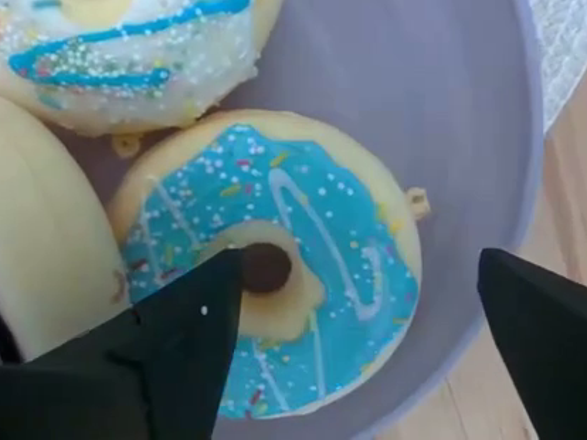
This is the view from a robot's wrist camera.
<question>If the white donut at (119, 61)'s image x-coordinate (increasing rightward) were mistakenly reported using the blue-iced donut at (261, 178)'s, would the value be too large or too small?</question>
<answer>too large</answer>
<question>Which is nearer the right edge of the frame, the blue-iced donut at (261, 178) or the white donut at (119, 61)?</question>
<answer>the blue-iced donut</answer>
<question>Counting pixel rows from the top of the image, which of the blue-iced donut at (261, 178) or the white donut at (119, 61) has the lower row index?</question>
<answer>the white donut</answer>
